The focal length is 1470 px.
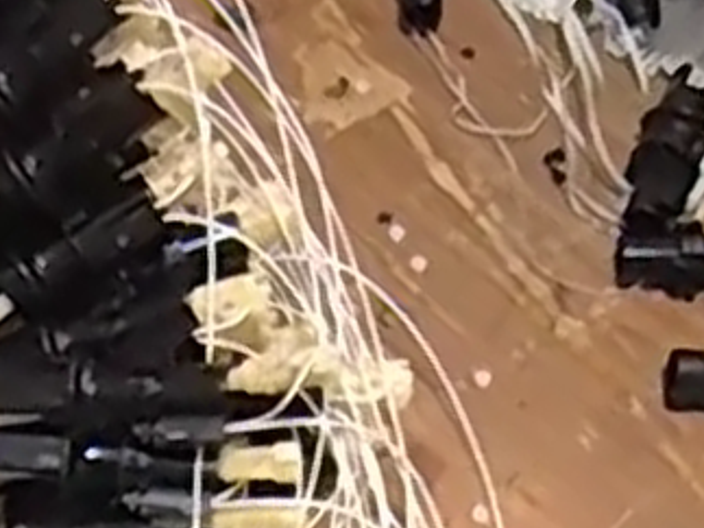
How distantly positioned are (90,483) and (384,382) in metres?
0.087

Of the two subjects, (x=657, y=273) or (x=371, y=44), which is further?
(x=371, y=44)

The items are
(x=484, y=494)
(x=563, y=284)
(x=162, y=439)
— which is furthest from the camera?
(x=563, y=284)

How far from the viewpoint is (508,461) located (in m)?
0.457

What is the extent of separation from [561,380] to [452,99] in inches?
4.74

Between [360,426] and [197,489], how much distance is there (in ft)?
0.160

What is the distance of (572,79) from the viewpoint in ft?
1.766

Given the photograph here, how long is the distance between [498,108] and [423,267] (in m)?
0.075

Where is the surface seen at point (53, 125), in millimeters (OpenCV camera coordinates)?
(-77, -36, 382)

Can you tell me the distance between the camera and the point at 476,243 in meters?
0.506

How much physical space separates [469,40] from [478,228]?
8.4 cm

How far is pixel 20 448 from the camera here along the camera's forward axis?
0.397m

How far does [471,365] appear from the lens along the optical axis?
1.556 ft

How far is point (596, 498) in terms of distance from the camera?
17.80 inches

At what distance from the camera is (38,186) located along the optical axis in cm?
39.2

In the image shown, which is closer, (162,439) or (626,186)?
(162,439)

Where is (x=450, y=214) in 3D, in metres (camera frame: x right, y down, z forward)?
(0.034, -0.017, 0.512)

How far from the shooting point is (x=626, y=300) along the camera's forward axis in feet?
1.614

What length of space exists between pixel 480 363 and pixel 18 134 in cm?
16.9

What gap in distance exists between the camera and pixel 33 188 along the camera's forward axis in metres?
0.392

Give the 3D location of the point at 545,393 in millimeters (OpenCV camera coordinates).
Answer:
(62, 42, 472)

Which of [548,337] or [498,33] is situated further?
[498,33]

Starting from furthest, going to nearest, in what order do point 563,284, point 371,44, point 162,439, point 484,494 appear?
point 371,44
point 563,284
point 484,494
point 162,439
